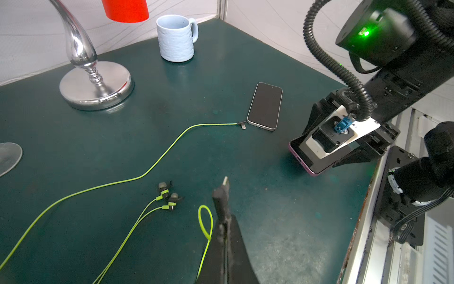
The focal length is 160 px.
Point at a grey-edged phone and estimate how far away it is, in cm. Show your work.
Location: (265, 106)
Endpoints: (251, 102), (279, 110)
Apparent span = √((279 - 251)² + (110 - 102)²) = 29 px
True span ≈ 7.3 cm
Distance = focal length · true span / apparent span = 160 · 7.3 / 29 = 40.3 cm
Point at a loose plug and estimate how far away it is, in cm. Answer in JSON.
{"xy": [242, 125], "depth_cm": 36.3}
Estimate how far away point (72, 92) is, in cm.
33.9
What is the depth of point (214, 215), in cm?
25.6
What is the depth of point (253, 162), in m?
0.316
